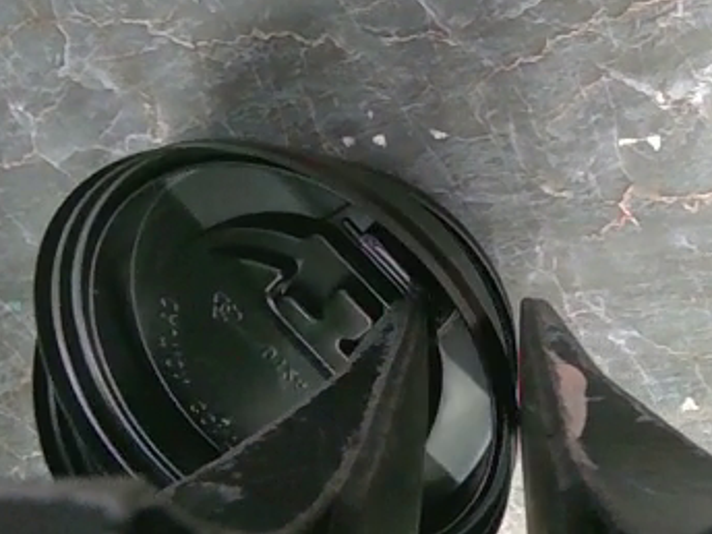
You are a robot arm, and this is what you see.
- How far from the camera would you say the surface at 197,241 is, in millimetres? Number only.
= 177
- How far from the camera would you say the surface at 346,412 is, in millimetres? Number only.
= 98
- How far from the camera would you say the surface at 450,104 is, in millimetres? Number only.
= 194
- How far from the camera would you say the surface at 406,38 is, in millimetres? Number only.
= 188
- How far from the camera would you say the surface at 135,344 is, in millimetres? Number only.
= 188
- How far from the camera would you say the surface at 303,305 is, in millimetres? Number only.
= 174
